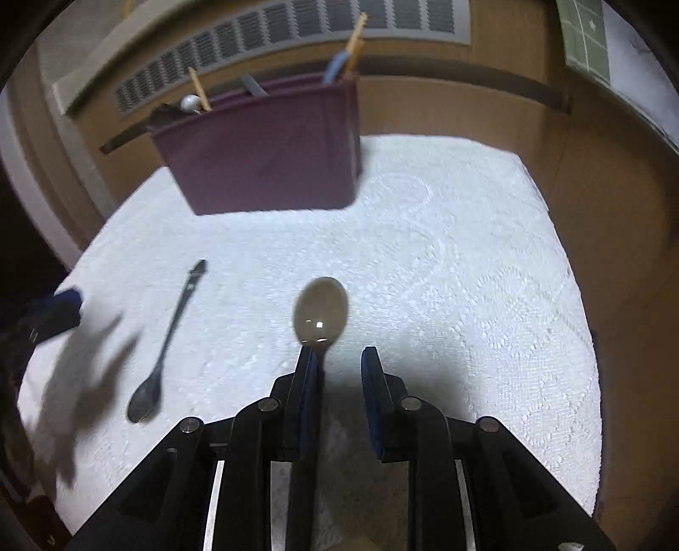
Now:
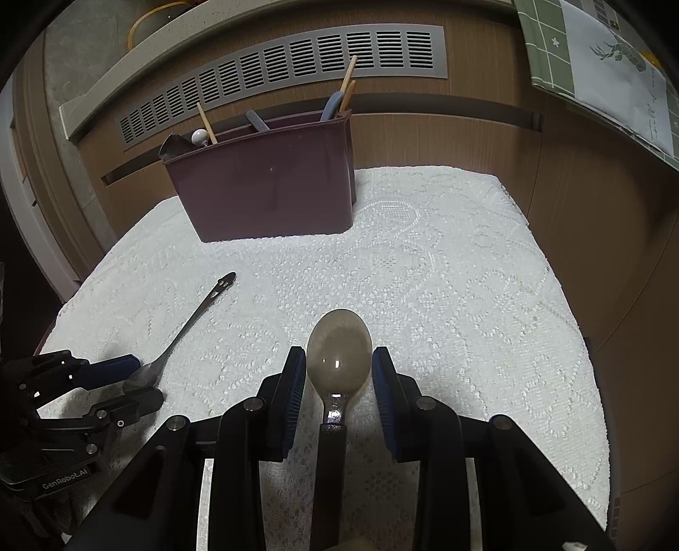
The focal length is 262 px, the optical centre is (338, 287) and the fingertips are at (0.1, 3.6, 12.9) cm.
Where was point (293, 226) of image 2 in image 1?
[289, 199]
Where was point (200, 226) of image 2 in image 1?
[192, 199]
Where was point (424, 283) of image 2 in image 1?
[430, 277]
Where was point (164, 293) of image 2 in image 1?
[153, 273]
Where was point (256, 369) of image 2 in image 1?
[239, 366]
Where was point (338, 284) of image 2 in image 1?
[334, 272]
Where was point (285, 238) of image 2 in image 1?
[280, 213]
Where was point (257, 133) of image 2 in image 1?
[252, 99]
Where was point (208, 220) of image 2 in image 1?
[200, 193]
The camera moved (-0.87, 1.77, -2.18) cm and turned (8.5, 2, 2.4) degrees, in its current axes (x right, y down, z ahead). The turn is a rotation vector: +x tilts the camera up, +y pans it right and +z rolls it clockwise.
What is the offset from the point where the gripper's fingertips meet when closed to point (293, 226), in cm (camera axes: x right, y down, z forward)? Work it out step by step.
Match in image 1: (289, 199)
Lens distortion: too large to triangulate
Estimated depth: about 24.0 cm
Right of the camera: about -4.3 cm
Down from the camera: about -5.8 cm
From the fingertips = (right, down, depth) - fingertips = (-4.3, -5.8, 24.0) - (0.1, 3.6, 12.9) = (-4.4, -9.4, 11.1) cm
Between the fingers? no
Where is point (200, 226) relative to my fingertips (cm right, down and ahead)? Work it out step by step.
Match in image 1: (192, 199)
Lens distortion: too large to triangulate
Estimated depth: about 25.4 cm
Right of the camera: about -15.1 cm
Down from the camera: about -6.7 cm
From the fingertips = (right, down, depth) - fingertips = (-15.1, -6.7, 25.4) - (0.1, 3.6, 12.9) = (-15.2, -10.3, 12.5) cm
Between the fingers? no
